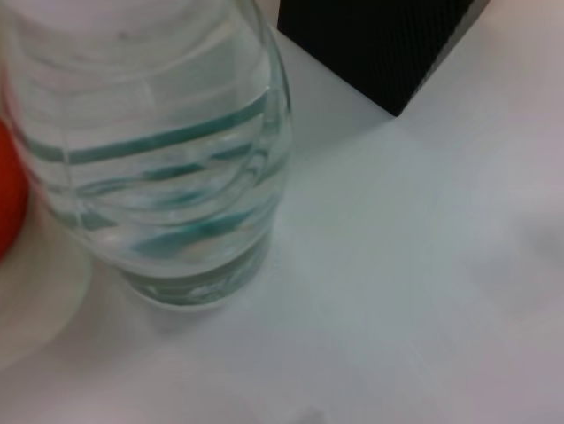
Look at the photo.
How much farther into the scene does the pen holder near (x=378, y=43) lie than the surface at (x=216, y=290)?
Roughly 4.5 centimetres farther from the camera.
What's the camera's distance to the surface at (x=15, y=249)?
The depth is 20.8 centimetres.
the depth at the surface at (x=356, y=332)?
It's about 21.4 centimetres away.
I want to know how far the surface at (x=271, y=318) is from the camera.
Roughly 21.3 centimetres from the viewpoint.
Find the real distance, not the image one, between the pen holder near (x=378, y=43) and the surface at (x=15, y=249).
Roughly 16.1 centimetres in a straight line.
